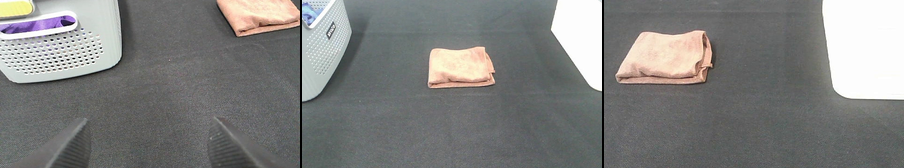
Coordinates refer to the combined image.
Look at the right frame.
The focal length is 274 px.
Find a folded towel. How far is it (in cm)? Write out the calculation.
Location: (664, 57)
Edge pixels: (625, 57), (711, 57)
Size in pixels = 711 - 625 = 86 px
Actual size ~ 16.5 cm
Distance from the camera = focal length * actual size / size in pixels = 274 * 16.5 / 86 = 52.6 cm
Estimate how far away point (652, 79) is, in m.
0.523
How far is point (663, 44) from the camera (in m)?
0.558
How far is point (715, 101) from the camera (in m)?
0.485
